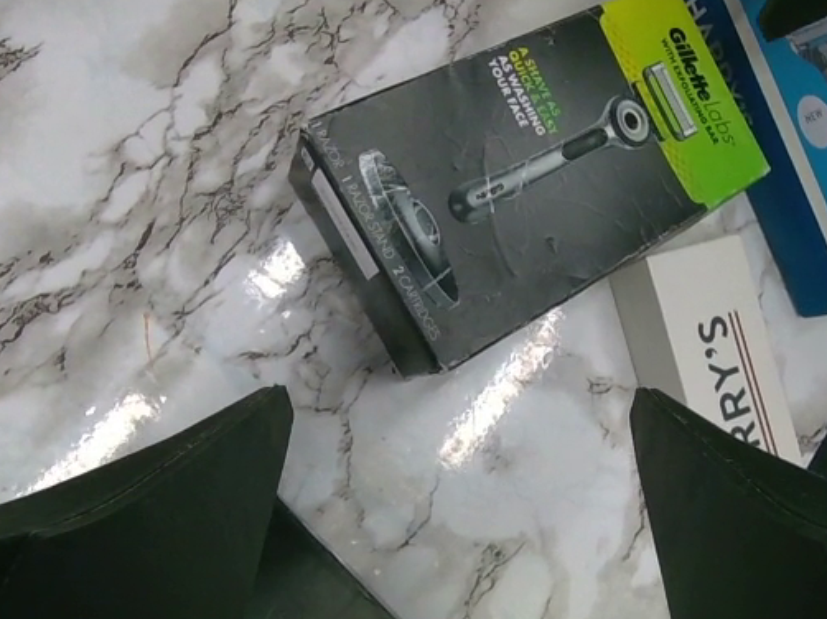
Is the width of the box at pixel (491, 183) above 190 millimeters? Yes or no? no
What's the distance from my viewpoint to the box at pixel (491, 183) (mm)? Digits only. 234
